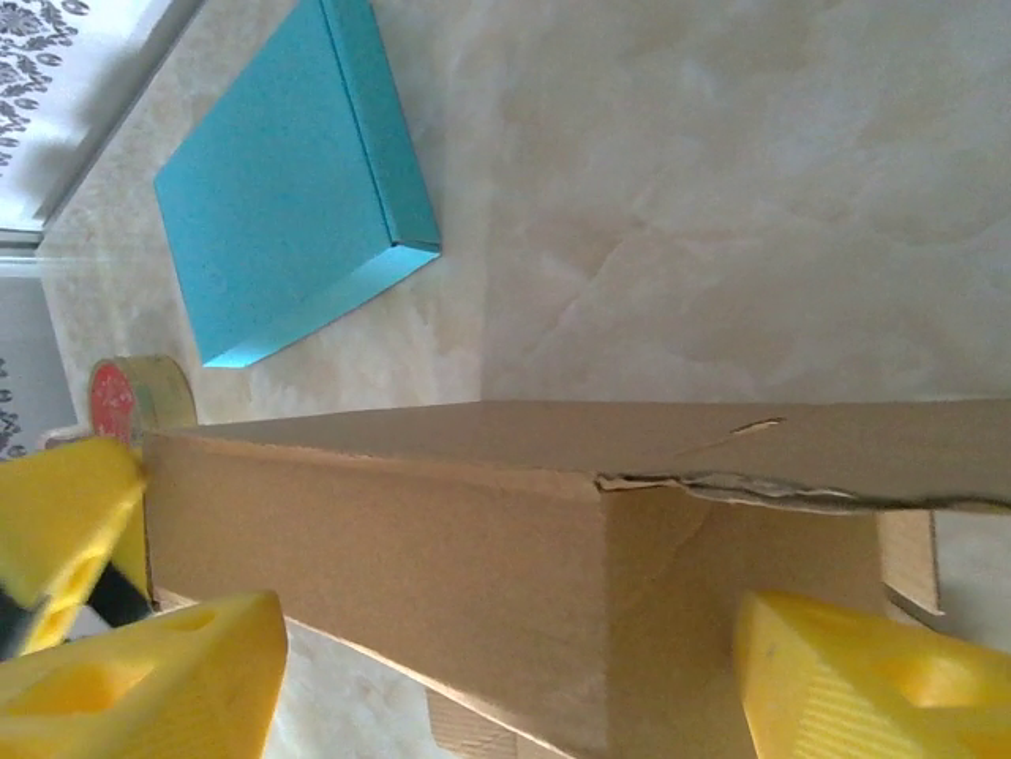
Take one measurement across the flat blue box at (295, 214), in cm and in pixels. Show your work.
Physical size ≈ 13.7 cm
Opposite edges: (249, 64), (329, 322)
Size in pixels = sqrt((329 - 249)^2 + (322 - 64)^2) = 270 px
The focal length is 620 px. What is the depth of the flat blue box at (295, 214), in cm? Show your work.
Distance = focal length * physical size / size in pixels = 620 * 13.7 / 270 = 31.5 cm
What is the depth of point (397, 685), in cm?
36.3
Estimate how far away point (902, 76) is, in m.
0.179
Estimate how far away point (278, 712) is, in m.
0.454
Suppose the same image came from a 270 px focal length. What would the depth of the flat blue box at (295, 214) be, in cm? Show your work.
Distance = focal length * physical size / size in pixels = 270 * 13.7 / 270 = 13.7 cm
